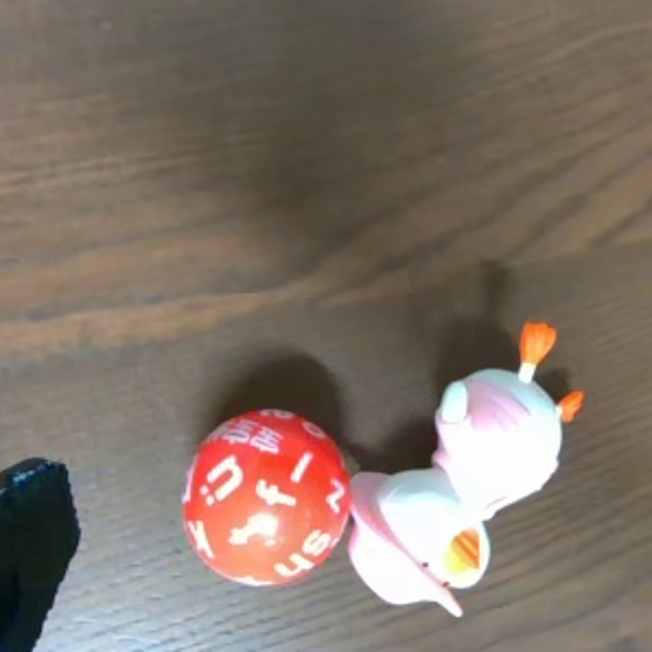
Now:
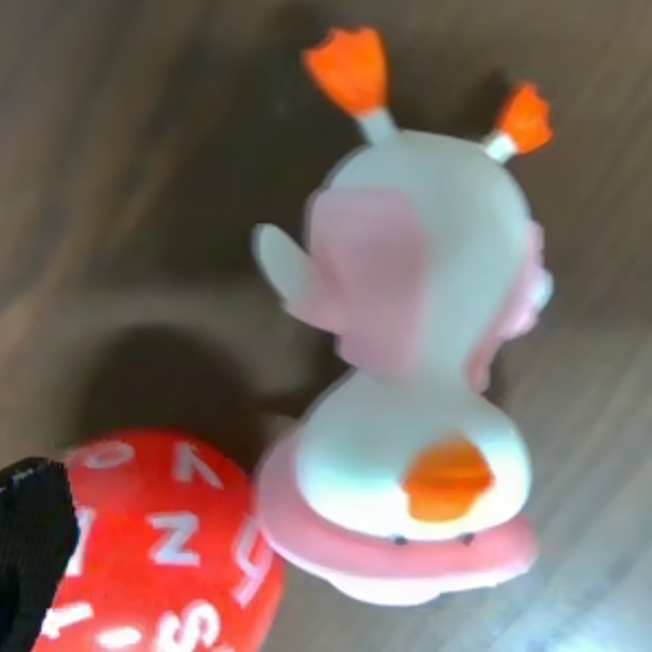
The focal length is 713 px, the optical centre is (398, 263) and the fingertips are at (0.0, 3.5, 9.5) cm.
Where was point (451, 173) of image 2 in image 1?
[540, 413]
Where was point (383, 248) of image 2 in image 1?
[492, 423]
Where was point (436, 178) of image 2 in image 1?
[538, 412]
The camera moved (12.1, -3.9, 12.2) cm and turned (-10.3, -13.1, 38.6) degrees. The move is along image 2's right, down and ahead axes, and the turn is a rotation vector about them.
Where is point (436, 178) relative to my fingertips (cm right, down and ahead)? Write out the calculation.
Same point in image 1: (538, 412)
Lens distortion: small
Corrected for the turn = (538, 412) rotated by (10.3, 13.1, -38.6) degrees = (731, 114)
Disparity in x = 731 - 436 = 295 px
Pixels from centre = 731 - 398 = 333 px
Depth = (focal length * move right - pixels from centre * move ahead) / disparity = (713 * 12.1 - 333 * 12.2) / 295 = (8627.3 - 4062.6) / 295 = 4564.7 / 295 = 15.5 cm
Right of the camera = (x - centre x) * depth / focal length = (436 - 398) * 15.5 / 713 = 0.8 cm
Down from the camera = (y - centre y) * depth / focal length = (178 - 263) * 15.5 / 713 = -1.8 cm
Offset = (right, down, depth) - fingertips = (0.8, -1.8, 15.5) - (0.0, 3.5, 9.5) = (0.8, -5.3, 6.0) cm
Between the fingers? no
